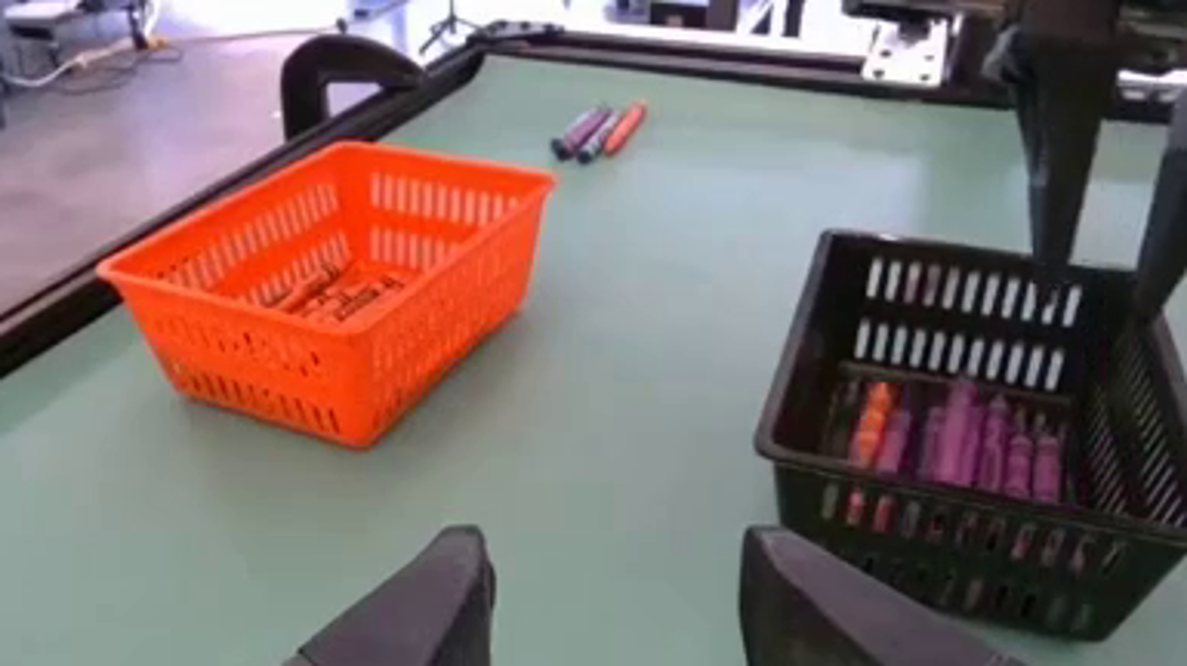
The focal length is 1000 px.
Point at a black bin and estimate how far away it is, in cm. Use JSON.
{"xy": [923, 312], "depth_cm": 39.5}
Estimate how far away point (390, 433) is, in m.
0.385
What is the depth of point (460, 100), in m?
0.718
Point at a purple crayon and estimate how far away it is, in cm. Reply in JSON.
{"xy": [997, 408], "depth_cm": 37.1}
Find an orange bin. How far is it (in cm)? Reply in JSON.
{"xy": [414, 223], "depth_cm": 46.5}
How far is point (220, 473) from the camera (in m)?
0.363
